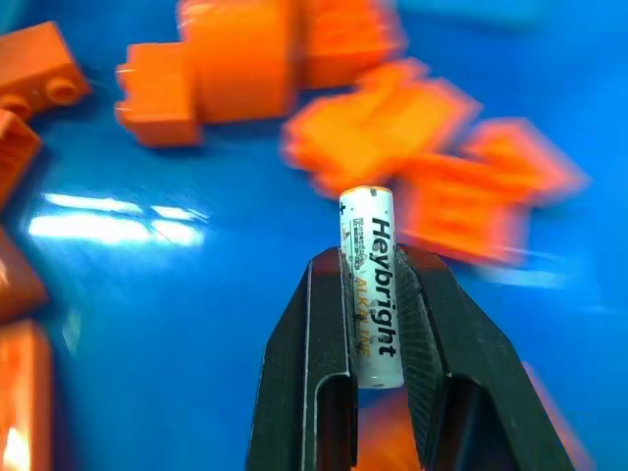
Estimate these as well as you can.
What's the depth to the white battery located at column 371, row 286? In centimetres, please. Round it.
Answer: Approximately 9 centimetres.
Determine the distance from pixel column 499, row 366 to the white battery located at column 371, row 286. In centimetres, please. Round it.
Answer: Approximately 4 centimetres.
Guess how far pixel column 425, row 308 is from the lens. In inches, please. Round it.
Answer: Approximately 3 inches.
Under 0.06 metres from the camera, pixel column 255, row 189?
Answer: No.
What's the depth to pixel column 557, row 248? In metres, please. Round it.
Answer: Approximately 0.13 metres.
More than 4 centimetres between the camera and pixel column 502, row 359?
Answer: Yes.
